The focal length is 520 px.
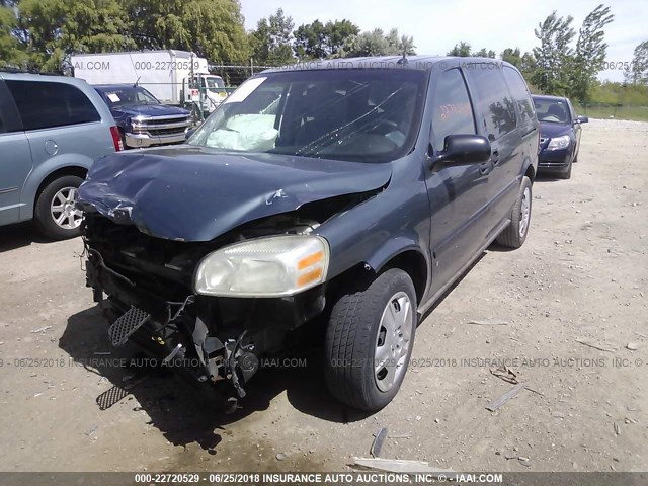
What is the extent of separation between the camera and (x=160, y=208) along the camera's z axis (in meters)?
2.53

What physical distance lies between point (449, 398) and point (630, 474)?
3.24 ft

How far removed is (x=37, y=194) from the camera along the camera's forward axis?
19.5 feet

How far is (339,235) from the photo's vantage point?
2514 mm

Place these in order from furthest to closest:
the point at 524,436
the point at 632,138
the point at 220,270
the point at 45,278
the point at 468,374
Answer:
the point at 632,138, the point at 45,278, the point at 468,374, the point at 524,436, the point at 220,270

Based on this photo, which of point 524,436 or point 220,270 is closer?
point 220,270

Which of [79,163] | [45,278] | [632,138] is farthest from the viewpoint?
[632,138]

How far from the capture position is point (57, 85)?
6.33 metres

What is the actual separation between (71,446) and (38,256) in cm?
353

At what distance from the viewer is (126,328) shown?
2.67 meters

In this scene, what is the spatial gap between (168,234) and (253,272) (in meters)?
0.45

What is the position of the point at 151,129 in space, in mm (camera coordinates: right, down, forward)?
(-4028, -2658, 12172)

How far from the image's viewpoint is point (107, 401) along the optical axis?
3.15m

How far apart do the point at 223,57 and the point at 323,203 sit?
1551 inches

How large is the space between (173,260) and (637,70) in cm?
4836

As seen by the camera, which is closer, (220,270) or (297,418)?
(220,270)

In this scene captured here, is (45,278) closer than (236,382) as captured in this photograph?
No

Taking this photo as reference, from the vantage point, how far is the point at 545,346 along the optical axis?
12.4 ft

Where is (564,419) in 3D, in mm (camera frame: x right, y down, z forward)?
(1369, 1006, 2969)

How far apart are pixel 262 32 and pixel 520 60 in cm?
2756

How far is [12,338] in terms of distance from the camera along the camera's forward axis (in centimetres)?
392

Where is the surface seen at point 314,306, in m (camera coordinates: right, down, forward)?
(-0.05, 0.30, 2.46)

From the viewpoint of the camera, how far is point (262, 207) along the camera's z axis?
243 centimetres
